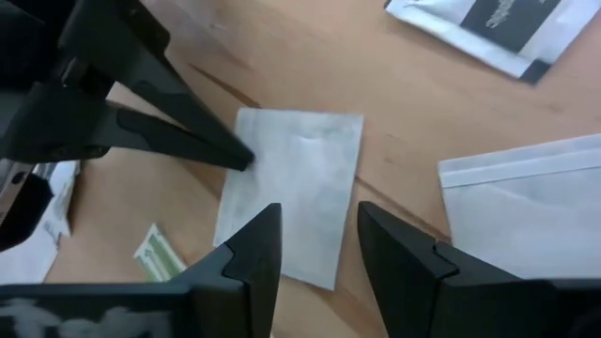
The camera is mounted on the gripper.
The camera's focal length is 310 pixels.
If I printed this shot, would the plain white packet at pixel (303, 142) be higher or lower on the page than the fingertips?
higher
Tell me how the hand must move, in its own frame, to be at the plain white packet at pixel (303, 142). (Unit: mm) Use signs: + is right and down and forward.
(-9, -24, 17)
